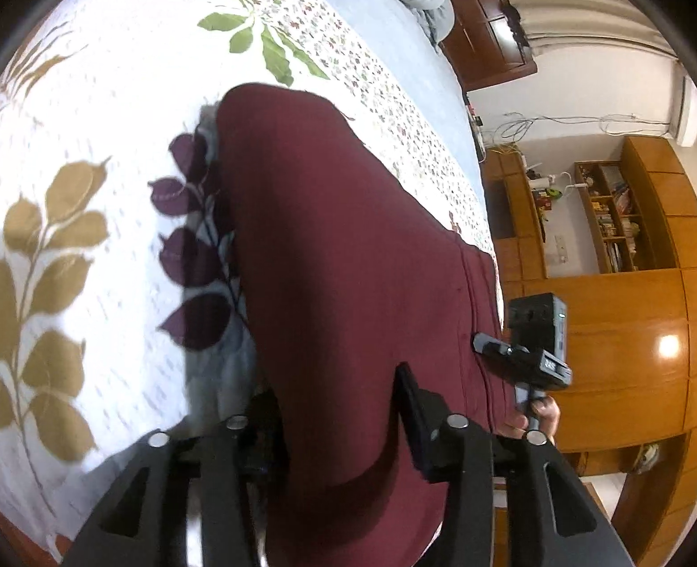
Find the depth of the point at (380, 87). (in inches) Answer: 10.2 in
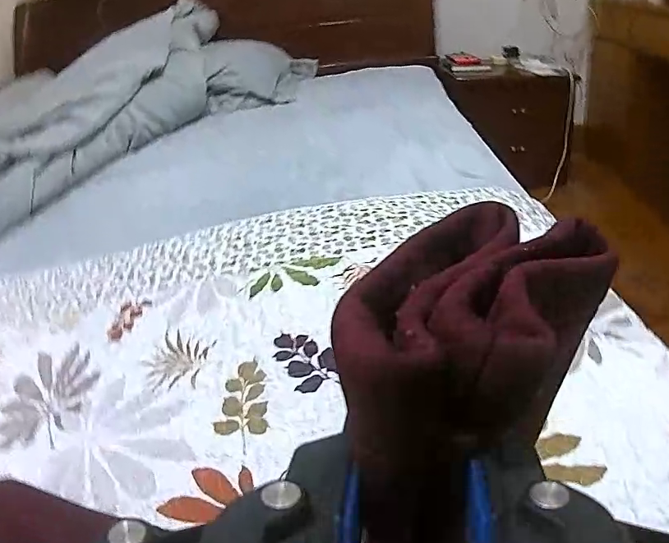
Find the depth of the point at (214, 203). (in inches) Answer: 36.1 in
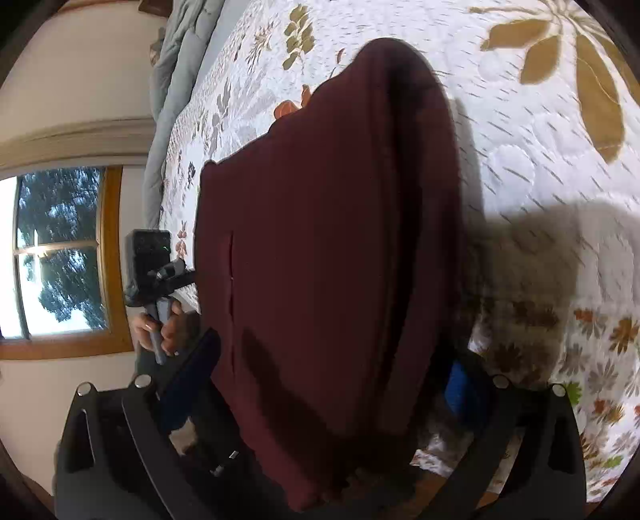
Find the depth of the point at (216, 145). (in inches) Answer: 15.0 in
